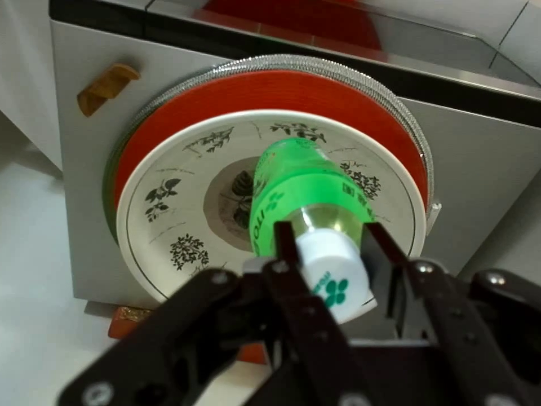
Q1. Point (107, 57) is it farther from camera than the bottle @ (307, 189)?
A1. Yes

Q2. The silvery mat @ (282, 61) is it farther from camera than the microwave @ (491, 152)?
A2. No

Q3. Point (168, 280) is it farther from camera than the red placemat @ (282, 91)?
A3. Yes

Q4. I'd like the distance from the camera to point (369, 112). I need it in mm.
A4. 415 mm

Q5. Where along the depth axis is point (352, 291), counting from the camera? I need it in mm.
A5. 159 mm

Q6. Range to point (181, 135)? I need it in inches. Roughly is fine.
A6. 14 in

